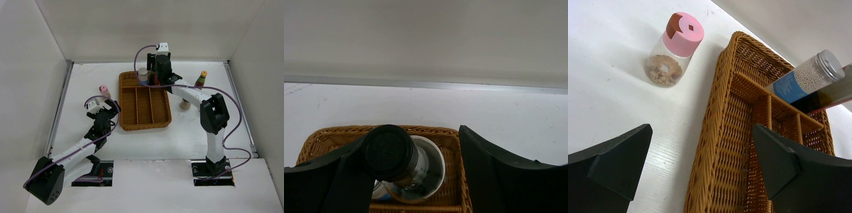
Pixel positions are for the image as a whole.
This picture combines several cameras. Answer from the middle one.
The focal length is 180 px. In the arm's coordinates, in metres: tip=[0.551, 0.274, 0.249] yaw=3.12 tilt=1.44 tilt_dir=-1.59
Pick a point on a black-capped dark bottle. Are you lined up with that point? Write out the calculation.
Black-capped dark bottle: pixel (390, 153)
Going straight down, the gripper lands at: (424, 146)
Offset right in the picture ~ -0.012 m
Offset up in the picture ~ -0.033 m
Picture right, in the arm's axes = (cos(yaw), sin(yaw)) = (cos(3.12), sin(3.12)) = (-1.000, 0.022)
Picture up, in the arm's axes = (-sin(yaw), cos(yaw)) = (-0.022, -1.000)
Move = offset right * picture right + offset up * picture up = -0.012 * (-1.000, 0.022) + (-0.033) * (-0.022, -1.000) = (0.013, 0.033) m
Goal = tip + move = (0.551, 0.274) + (0.013, 0.033) = (0.564, 0.307) m
Distance to move = sqrt(0.013**2 + 0.033**2) = 0.035 m
Lined up (within 0.02 m)? 0.035 >= 0.02, so no
